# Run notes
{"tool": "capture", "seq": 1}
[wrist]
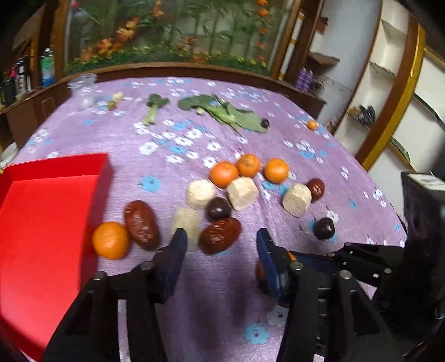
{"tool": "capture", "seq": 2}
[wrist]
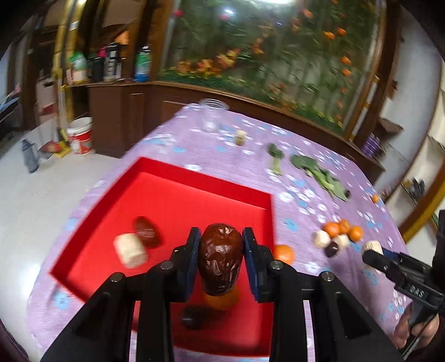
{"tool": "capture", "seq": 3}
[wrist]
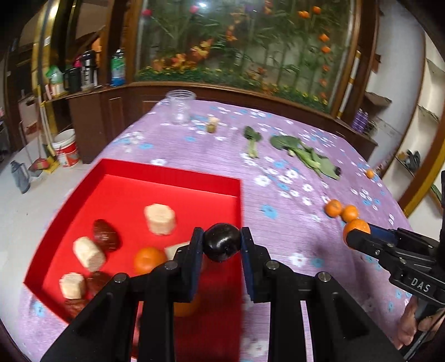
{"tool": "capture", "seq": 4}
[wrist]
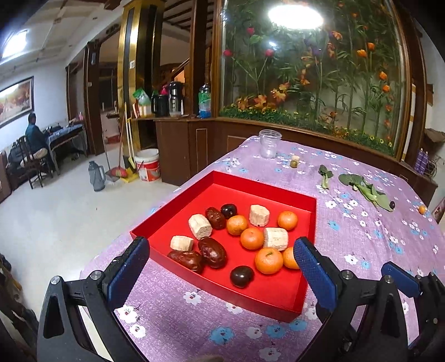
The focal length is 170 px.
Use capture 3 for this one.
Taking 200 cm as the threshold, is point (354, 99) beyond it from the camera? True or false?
False.
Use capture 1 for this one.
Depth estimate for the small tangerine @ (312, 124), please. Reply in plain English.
The small tangerine @ (312, 124) is at a depth of 44.3 cm.
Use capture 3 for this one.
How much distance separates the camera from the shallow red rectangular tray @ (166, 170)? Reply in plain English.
From where the picture was taken, the shallow red rectangular tray @ (166, 170) is about 24.1 cm away.
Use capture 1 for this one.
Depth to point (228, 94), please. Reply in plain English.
The camera depth at point (228, 94) is 49.7 cm.
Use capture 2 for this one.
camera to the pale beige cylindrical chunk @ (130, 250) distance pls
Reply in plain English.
The camera depth at the pale beige cylindrical chunk @ (130, 250) is 15.4 cm.
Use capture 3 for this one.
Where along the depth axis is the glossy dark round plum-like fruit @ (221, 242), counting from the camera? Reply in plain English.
The camera depth at the glossy dark round plum-like fruit @ (221, 242) is 10.6 cm.
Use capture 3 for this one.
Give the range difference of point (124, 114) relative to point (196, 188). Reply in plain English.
The extra depth of point (124, 114) over point (196, 188) is 93.1 cm.
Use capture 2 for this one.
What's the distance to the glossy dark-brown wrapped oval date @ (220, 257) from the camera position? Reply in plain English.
The distance from the camera to the glossy dark-brown wrapped oval date @ (220, 257) comes out to 9.4 cm.
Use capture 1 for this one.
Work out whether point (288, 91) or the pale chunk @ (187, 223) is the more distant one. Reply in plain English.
As for point (288, 91) and the pale chunk @ (187, 223), the farther away is point (288, 91).
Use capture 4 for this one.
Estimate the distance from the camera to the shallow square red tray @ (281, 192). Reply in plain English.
The range from the camera to the shallow square red tray @ (281, 192) is 32.8 cm.
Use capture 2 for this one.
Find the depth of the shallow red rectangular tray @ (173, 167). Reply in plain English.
The image puts the shallow red rectangular tray @ (173, 167) at a depth of 27.1 cm.
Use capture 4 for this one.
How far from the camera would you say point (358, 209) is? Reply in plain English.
The z-distance from the camera to point (358, 209) is 31.2 cm.
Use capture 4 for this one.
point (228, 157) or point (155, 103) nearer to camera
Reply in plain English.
Looking at point (228, 157) and point (155, 103), the camera sits closer to point (228, 157).
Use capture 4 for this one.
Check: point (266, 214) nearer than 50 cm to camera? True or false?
True.
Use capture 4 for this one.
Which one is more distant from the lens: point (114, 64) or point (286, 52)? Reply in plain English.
Depth comparison of point (114, 64) and point (286, 52): the farther is point (114, 64).
